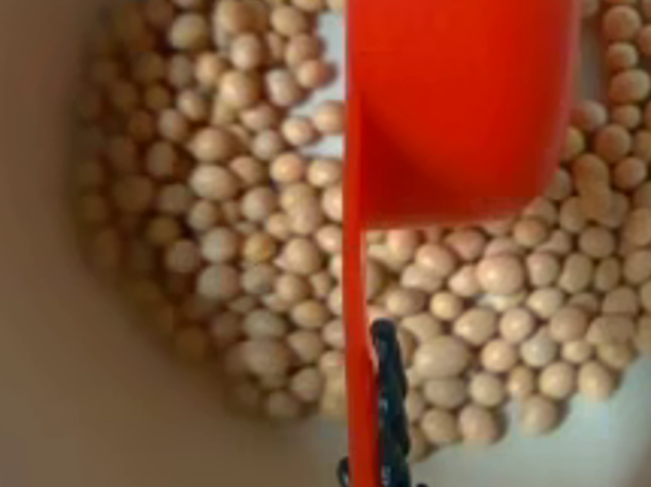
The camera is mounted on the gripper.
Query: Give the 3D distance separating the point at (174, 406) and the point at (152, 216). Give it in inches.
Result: Between the point at (174, 406) and the point at (152, 216), the distance is 1.4 inches.
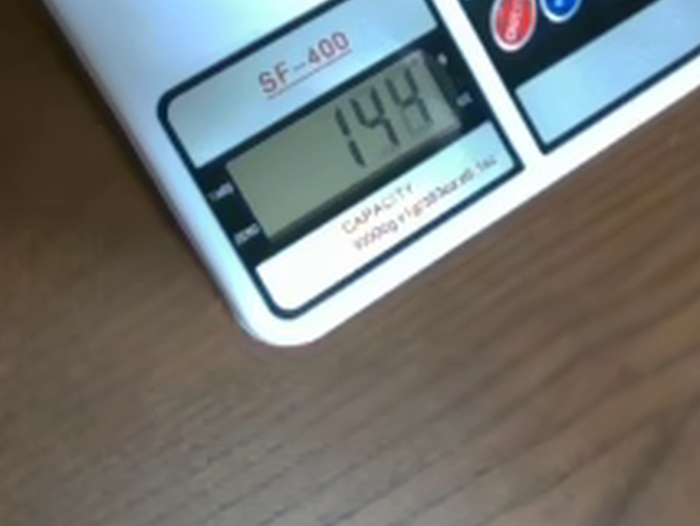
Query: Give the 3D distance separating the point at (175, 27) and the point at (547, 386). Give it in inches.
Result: Between the point at (175, 27) and the point at (547, 386), the distance is 4.7 inches.
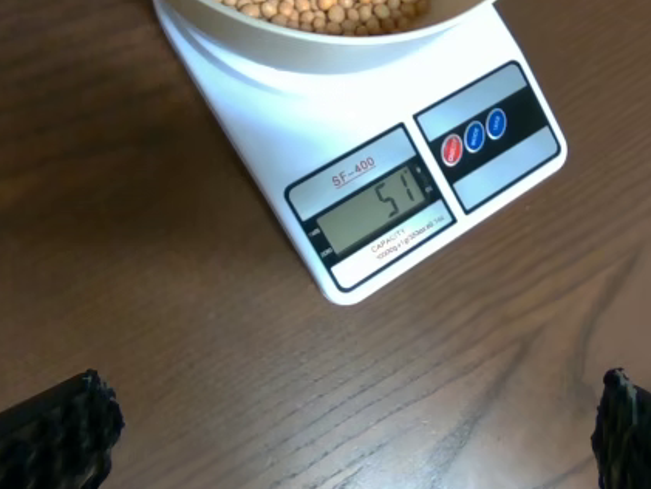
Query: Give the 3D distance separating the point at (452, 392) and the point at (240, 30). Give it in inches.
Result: Between the point at (452, 392) and the point at (240, 30), the distance is 7.4 inches.
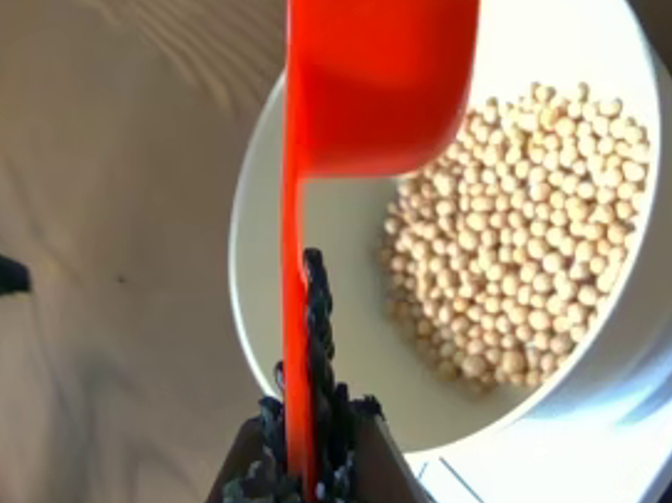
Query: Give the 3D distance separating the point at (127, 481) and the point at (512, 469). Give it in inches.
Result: Between the point at (127, 481) and the point at (512, 469), the distance is 11.5 inches.
